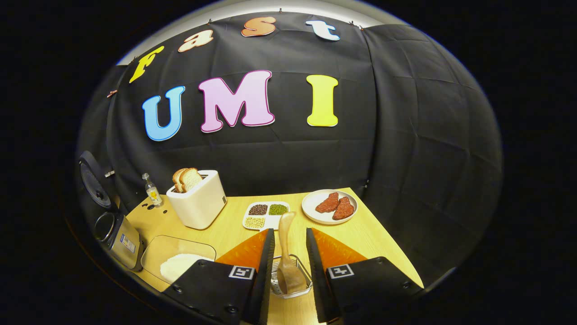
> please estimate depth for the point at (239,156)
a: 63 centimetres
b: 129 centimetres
a: 63 centimetres
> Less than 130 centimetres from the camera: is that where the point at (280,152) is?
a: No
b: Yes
b: Yes
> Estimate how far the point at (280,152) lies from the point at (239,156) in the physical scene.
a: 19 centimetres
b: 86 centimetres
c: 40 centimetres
a: 19 centimetres
